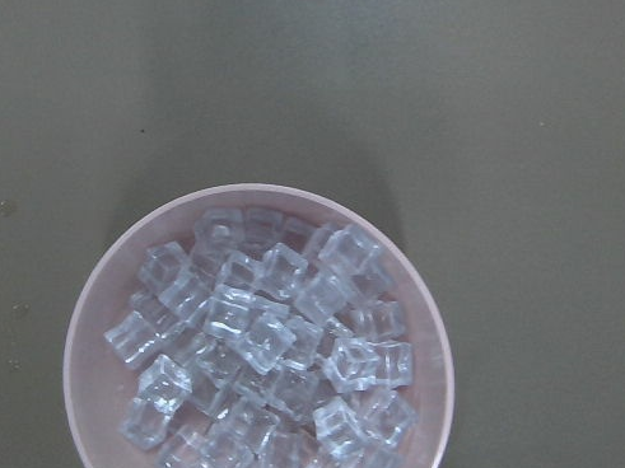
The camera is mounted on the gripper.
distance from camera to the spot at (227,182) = 0.39 metres
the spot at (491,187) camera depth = 0.38 metres
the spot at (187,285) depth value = 0.34 metres
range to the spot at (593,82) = 0.38 metres
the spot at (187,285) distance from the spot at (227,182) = 0.09 metres
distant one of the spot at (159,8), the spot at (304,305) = the spot at (159,8)
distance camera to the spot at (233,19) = 0.39 metres
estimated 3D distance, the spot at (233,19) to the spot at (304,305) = 0.20 metres
